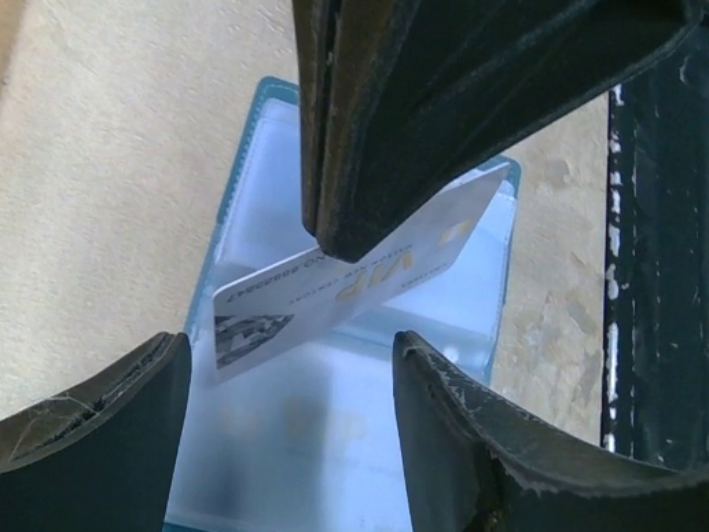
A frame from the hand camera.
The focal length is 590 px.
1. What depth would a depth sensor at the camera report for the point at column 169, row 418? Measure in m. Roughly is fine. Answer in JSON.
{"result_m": 0.13}
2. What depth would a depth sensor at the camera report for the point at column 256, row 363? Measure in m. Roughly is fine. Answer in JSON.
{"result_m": 0.17}
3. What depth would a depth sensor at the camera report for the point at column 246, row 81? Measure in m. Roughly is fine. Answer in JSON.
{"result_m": 0.21}
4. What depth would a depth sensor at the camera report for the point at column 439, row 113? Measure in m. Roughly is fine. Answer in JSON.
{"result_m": 0.11}
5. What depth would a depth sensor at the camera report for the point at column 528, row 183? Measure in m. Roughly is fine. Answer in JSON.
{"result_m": 0.23}
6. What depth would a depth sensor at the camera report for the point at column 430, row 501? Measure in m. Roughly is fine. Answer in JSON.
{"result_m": 0.10}
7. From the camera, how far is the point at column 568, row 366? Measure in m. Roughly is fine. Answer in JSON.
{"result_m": 0.22}
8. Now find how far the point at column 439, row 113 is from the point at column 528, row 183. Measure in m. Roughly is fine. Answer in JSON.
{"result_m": 0.14}
